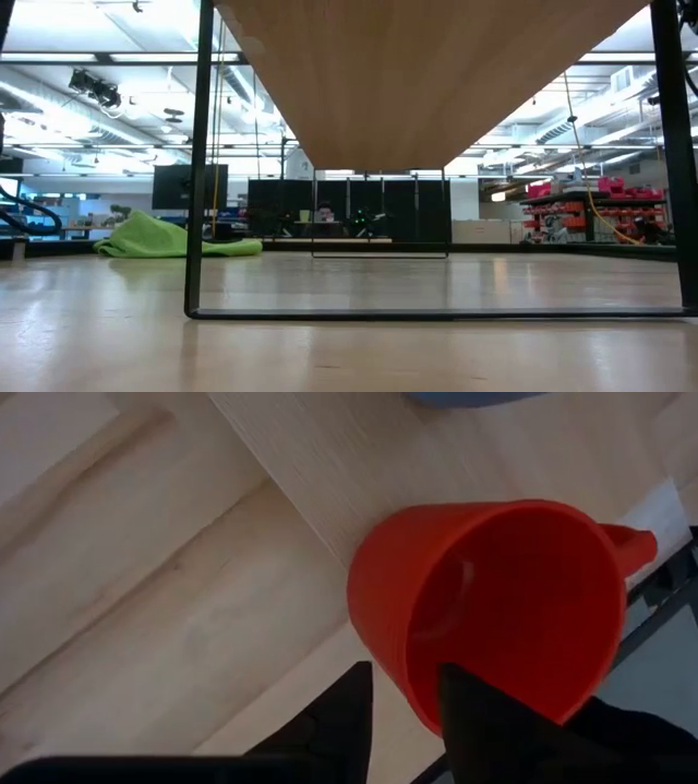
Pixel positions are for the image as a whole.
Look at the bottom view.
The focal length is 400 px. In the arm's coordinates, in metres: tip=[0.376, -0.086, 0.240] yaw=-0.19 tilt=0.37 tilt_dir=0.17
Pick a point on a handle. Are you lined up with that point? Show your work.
Handle: pixel (636, 544)
Where the gripper would land: (390, 667)
Error right in the image ≈ 0.105 m
Error up in the image ≈ 0.036 m
Image right, in the arm's axes = (cos(yaw), sin(yaw)) = (cos(-0.19), sin(-0.19)) = (0.982, -0.189)
Image up, in the arm's axes = (-sin(yaw), cos(yaw)) = (0.189, 0.982)
Move = error right × image right + error up × image up = 0.105 × (0.982, -0.189) + 0.036 × (0.189, 0.982) = (0.110, 0.016) m
New position = tip + move = (0.376, -0.086) + (0.110, 0.016) = (0.486, -0.070) m
Length of the move = √(0.110² + 0.016²) = 0.111 m
Lined up (within 0.02 m)? 0.111 ≥ 0.02, so no
